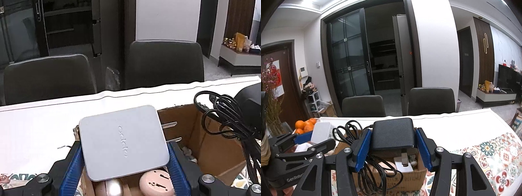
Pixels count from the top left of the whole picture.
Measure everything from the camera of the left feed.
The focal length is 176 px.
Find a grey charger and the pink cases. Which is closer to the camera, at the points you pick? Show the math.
Grey charger: at (124, 142), depth ≈ 10.7 cm
Pink cases: at (157, 185), depth ≈ 28.4 cm
Depths: 10.7 < 28.4
Answer: grey charger
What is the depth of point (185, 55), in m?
0.79
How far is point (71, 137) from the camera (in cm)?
43.8
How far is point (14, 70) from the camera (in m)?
0.57
